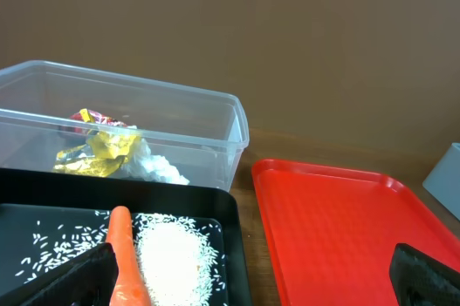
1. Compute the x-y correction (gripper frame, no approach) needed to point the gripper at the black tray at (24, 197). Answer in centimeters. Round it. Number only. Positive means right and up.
-25, -10
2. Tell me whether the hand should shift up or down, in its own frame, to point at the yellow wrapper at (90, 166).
down
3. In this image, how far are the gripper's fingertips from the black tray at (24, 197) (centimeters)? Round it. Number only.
32
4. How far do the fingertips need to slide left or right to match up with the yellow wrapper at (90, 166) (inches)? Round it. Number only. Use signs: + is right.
-8
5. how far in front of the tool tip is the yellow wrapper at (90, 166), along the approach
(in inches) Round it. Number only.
9
